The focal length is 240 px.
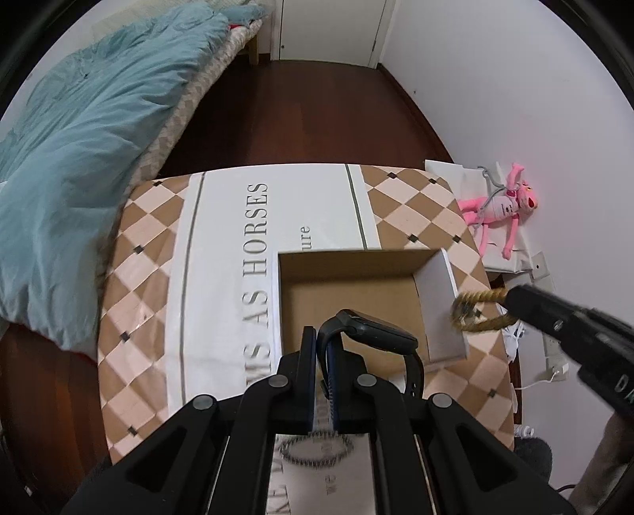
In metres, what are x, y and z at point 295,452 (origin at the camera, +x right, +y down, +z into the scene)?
(-0.024, 0.191, 0.200)

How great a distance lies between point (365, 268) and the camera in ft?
0.860

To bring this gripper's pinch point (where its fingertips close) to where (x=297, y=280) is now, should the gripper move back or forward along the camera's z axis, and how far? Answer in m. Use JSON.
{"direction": "forward", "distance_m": 0.137}

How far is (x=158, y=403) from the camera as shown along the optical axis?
7.77 inches

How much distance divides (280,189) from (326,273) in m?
0.147

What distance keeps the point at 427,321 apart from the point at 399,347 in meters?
0.187

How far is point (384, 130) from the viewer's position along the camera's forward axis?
44.48 inches

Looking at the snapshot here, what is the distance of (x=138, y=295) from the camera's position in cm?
24.1

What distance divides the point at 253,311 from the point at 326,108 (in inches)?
51.58

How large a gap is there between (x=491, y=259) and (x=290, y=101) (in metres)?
1.284

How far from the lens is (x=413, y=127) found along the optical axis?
3.948ft

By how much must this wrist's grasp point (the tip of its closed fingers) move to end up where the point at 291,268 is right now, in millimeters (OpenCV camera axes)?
(-26, -35, 112)

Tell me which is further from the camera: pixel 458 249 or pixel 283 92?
pixel 283 92

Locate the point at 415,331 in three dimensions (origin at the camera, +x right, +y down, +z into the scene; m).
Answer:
(0.115, 0.074, 0.264)

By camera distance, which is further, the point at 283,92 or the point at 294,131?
the point at 283,92

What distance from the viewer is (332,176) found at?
34.6 cm

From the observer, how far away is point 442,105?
0.951 meters

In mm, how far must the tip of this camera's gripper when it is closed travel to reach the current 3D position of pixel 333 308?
137

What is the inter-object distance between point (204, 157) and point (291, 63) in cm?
133.5

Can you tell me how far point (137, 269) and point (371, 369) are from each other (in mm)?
313

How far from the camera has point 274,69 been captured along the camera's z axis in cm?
136.5

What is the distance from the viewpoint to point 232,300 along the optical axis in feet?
0.845

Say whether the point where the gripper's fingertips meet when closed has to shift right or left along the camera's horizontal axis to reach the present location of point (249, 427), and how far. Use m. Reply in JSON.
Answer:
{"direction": "left", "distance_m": 0.019}

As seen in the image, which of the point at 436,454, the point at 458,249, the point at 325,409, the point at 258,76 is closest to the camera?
the point at 436,454

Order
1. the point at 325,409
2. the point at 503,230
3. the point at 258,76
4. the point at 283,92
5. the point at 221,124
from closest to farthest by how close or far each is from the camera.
the point at 325,409 < the point at 503,230 < the point at 221,124 < the point at 283,92 < the point at 258,76

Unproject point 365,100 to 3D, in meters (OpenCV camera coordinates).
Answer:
(0.303, -1.079, 1.261)

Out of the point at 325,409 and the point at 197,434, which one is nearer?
the point at 197,434
